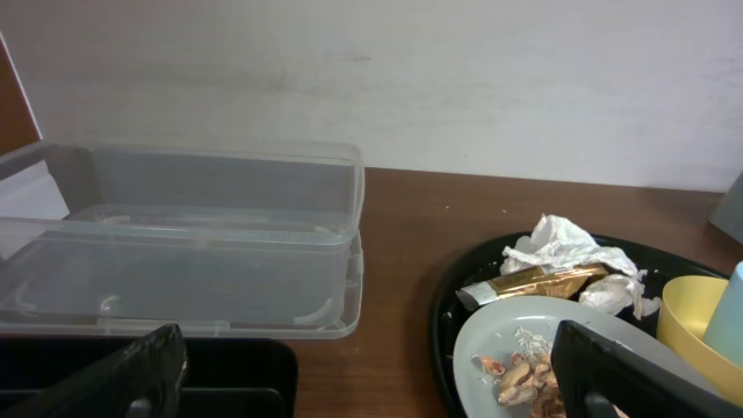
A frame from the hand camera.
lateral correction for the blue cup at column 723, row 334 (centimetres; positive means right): 26.0
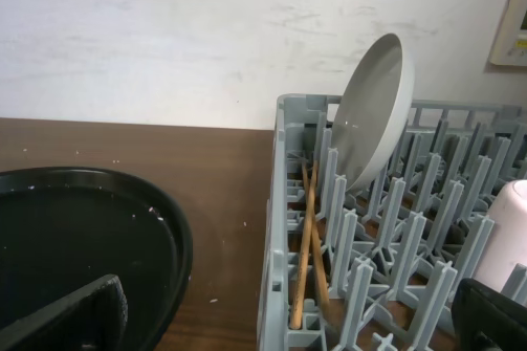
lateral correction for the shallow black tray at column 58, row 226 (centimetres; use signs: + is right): -24.4
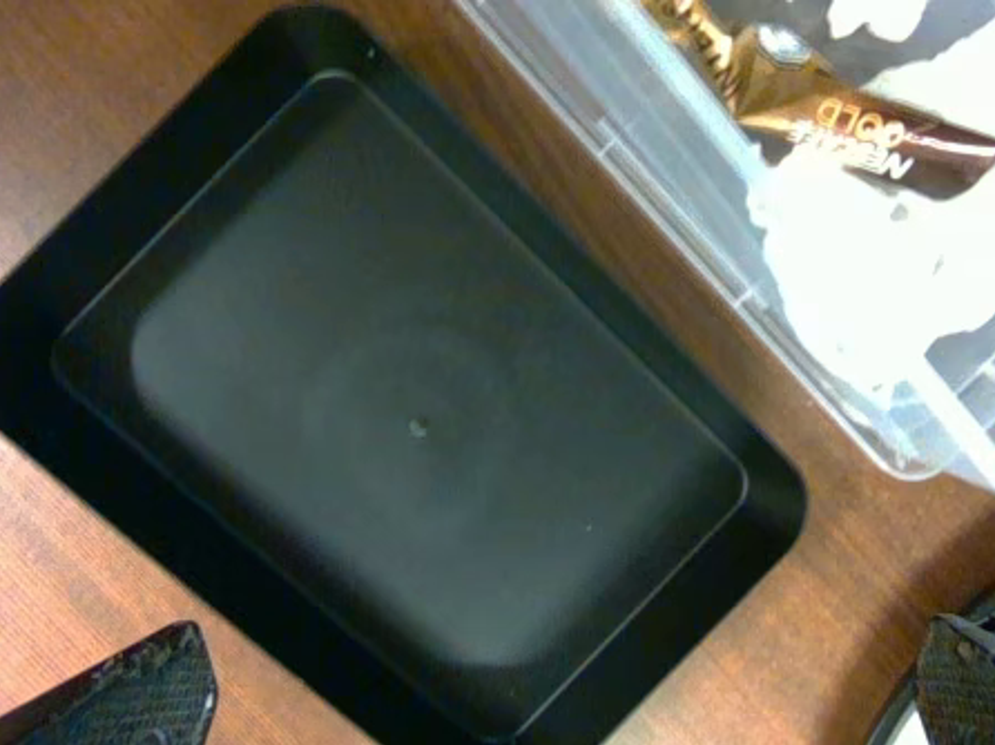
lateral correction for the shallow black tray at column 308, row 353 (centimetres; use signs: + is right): -10.5
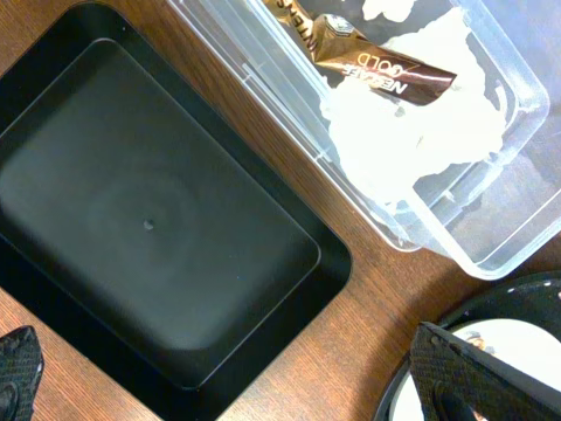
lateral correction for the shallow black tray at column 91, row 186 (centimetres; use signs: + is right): -10.5
